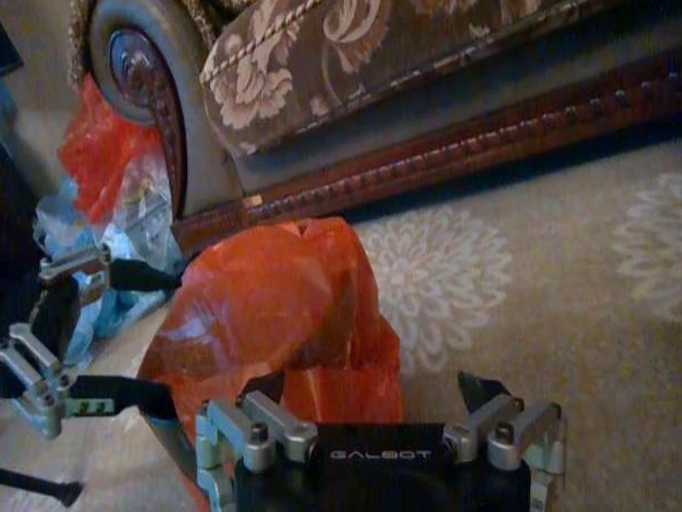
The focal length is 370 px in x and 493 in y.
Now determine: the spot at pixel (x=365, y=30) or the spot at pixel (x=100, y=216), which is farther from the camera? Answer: spot at pixel (x=100, y=216)
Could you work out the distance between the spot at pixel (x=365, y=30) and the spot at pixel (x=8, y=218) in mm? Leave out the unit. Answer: 2035
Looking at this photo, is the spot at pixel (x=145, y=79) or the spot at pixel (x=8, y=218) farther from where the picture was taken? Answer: spot at pixel (x=8, y=218)
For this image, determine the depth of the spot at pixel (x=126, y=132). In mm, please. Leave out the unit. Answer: 1129
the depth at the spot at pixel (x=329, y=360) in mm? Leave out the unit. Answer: 283
